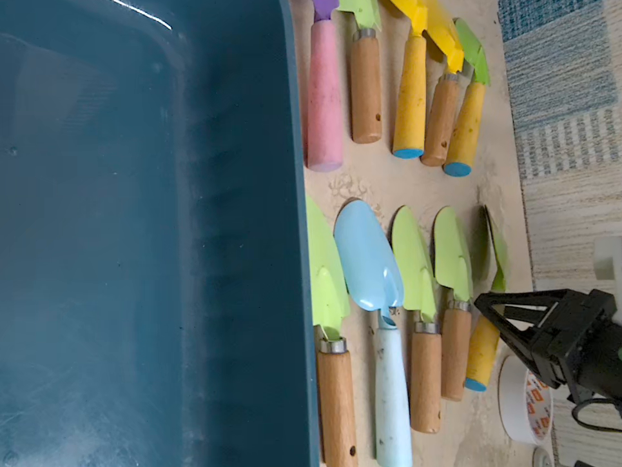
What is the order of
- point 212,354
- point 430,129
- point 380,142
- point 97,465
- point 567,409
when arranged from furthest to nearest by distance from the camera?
1. point 567,409
2. point 430,129
3. point 380,142
4. point 212,354
5. point 97,465

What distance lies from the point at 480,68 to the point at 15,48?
1.695ft

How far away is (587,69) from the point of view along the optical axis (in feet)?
2.401

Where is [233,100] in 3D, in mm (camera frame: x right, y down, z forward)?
(-45, -70, 246)

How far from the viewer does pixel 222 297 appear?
0.782ft

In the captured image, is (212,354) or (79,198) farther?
(212,354)

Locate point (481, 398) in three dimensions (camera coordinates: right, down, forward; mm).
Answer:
(170, 166, 521)

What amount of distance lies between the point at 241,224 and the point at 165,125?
6.7 centimetres

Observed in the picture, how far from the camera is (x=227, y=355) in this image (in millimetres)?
234

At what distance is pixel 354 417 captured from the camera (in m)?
0.323

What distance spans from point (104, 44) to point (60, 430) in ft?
0.599

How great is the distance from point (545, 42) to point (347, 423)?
25.58 inches

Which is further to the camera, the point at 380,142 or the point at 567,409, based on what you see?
the point at 567,409

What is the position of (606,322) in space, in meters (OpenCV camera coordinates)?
(0.239, 0.074, 0.456)

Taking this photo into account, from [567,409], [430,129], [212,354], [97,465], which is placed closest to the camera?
[97,465]

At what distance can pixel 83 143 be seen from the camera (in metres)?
0.195

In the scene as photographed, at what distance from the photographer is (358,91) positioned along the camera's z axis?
0.386m

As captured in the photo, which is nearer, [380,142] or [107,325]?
[107,325]

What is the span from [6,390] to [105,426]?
5.2 centimetres

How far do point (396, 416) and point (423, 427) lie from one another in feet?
0.192

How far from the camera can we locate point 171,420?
218 mm

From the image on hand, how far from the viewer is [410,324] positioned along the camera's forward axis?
1.412 ft

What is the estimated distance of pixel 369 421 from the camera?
367 mm
